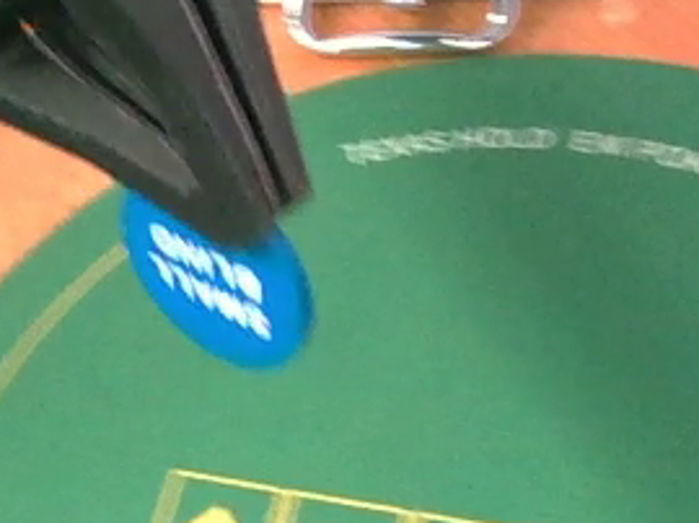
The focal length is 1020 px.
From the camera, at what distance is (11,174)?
0.473 metres

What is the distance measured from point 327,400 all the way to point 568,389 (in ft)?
0.282

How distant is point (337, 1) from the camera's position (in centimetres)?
50.0

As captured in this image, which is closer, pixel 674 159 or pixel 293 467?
pixel 293 467

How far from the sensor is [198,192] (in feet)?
0.590

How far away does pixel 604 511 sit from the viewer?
339 mm

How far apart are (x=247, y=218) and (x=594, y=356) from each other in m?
0.221

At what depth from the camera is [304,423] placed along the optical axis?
1.225 feet

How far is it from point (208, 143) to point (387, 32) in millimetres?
325

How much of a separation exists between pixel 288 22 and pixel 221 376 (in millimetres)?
185

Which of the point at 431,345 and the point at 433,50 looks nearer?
the point at 431,345

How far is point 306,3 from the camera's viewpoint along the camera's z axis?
0.487 m

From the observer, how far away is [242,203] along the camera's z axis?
17.9cm

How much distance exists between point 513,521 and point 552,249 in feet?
0.359

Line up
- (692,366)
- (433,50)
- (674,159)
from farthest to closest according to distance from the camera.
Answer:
(433,50)
(674,159)
(692,366)

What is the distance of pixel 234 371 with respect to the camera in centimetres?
39.1

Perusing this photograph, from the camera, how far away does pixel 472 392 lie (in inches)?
14.58

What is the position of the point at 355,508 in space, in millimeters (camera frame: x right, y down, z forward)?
(2, 86, 352)

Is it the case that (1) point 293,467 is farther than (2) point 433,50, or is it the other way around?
(2) point 433,50

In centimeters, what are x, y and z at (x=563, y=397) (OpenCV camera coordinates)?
(7.4, 4.8, 36.4)

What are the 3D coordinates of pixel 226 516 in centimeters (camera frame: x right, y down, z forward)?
(-4.4, 9.1, 35.8)

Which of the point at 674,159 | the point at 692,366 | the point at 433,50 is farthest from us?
the point at 433,50

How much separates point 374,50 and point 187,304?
282 millimetres
